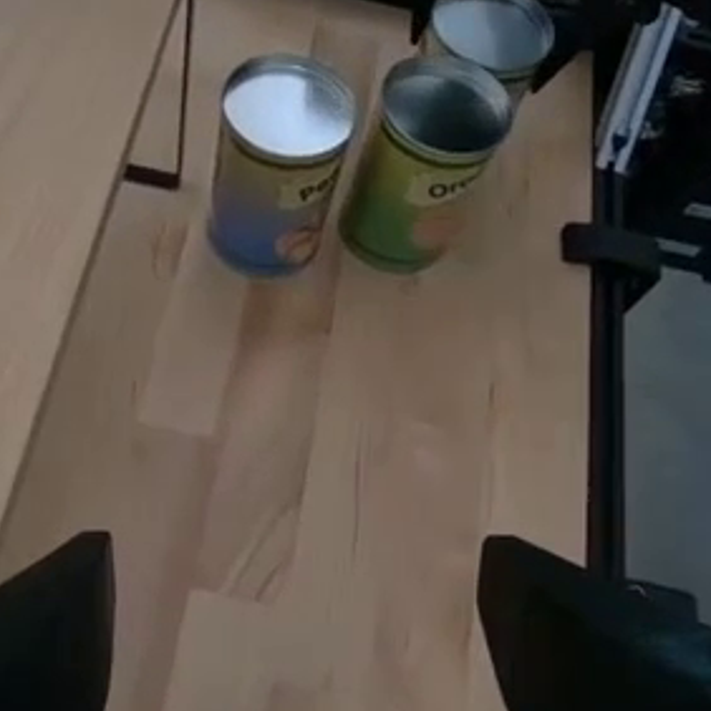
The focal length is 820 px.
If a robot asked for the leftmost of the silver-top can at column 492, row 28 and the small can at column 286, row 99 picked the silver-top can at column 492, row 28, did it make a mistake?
yes

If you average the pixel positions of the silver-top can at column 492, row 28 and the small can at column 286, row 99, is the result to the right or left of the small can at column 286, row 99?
right

